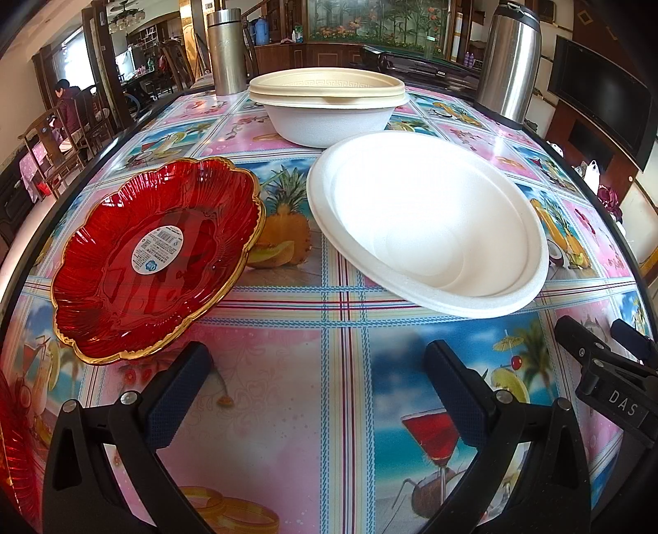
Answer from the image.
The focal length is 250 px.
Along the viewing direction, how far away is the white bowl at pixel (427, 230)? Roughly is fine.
About 148 mm.
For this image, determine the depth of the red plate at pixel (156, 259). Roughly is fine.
About 143 mm.
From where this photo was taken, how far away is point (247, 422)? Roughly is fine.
About 92 mm.
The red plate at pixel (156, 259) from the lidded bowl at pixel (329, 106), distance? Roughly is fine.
About 158 mm.
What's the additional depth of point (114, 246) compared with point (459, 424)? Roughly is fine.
About 79 mm.
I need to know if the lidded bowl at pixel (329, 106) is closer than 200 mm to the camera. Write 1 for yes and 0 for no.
1
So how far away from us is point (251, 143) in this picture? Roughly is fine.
About 230 mm.
